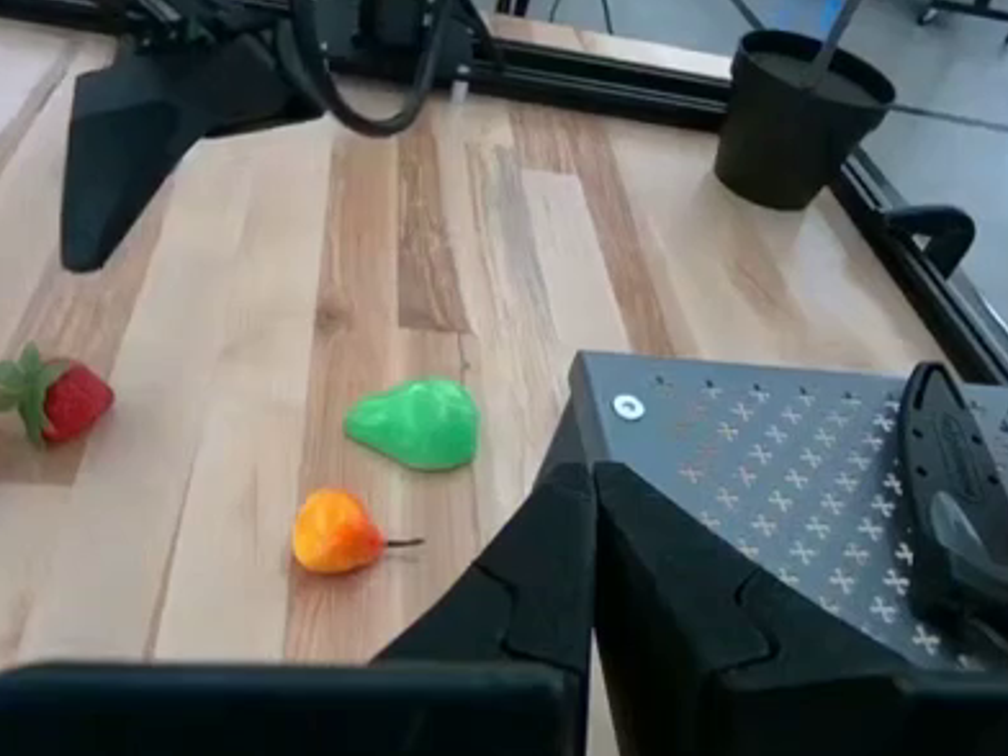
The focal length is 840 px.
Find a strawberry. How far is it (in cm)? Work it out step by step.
Position in the image: (52, 389)
Edge pixels: (13, 360), (84, 431)
Size in pixels = sqrt((84 - 13)^2 + (431 - 360)^2) = 100 px
Real size ≈ 4.2 cm
Distance = focal length * real size / size in pixels = 840 * 4.2 / 100 = 35.3 cm
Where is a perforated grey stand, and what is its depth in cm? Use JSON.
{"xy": [759, 443], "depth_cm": 23.7}
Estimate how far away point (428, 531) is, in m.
0.35
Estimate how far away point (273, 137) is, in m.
0.56
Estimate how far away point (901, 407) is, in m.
0.25
